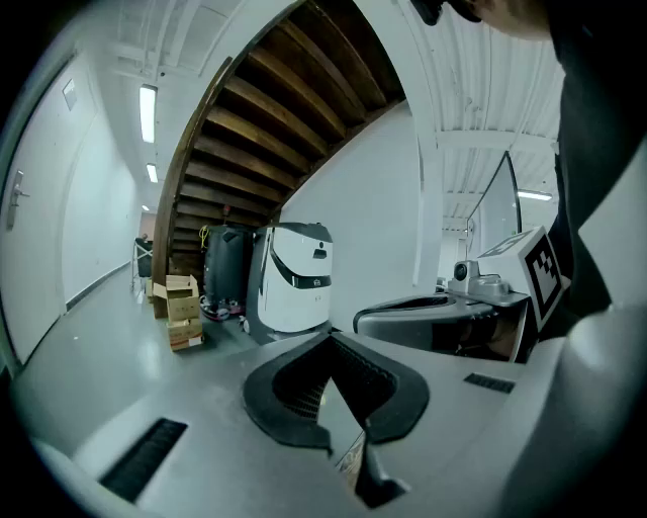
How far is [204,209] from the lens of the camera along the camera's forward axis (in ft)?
4.900

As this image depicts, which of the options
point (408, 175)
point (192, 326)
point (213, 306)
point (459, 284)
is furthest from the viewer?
point (213, 306)

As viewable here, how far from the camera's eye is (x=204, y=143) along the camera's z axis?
36.28 inches

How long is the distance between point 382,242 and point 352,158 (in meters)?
0.990

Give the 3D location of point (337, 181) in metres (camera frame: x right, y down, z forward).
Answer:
(0.121, -0.829, 1.565)

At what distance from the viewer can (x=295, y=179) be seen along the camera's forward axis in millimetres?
1732

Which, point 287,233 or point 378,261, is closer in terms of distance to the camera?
point 287,233

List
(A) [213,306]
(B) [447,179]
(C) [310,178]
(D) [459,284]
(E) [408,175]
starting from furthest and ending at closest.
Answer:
(B) [447,179] → (C) [310,178] → (A) [213,306] → (E) [408,175] → (D) [459,284]

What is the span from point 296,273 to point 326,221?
76.8cm

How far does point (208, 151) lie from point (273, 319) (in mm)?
1527

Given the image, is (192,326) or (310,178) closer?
(192,326)

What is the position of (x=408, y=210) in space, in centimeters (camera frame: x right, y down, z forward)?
(68.7, -38.5, 114.7)

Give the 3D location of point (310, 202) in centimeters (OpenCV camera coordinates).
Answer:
(-18.2, -65.3, 176.1)

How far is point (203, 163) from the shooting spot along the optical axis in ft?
3.596

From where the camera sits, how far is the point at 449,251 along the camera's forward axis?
431.8 centimetres

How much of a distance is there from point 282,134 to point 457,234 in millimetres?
5669

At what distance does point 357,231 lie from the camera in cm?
139.8

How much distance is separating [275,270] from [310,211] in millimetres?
933

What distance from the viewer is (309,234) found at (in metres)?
1.133

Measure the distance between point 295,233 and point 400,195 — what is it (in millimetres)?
940

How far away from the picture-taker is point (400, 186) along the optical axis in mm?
1188

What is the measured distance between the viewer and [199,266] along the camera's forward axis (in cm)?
211.0

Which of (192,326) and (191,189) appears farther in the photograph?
(191,189)
